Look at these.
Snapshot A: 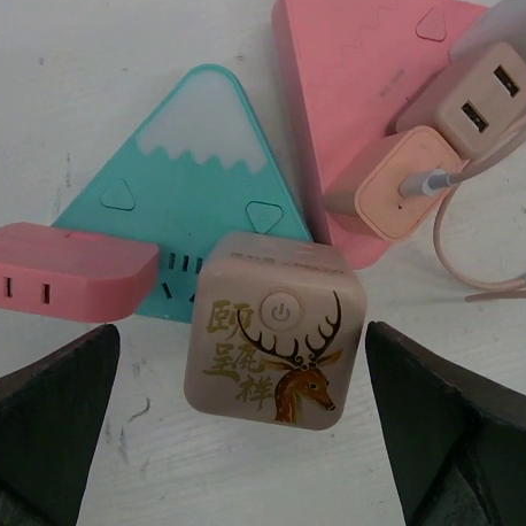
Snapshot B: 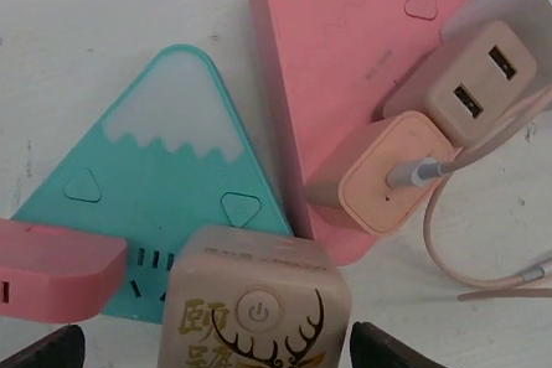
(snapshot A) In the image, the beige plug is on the right.
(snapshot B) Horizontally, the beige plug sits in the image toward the right.
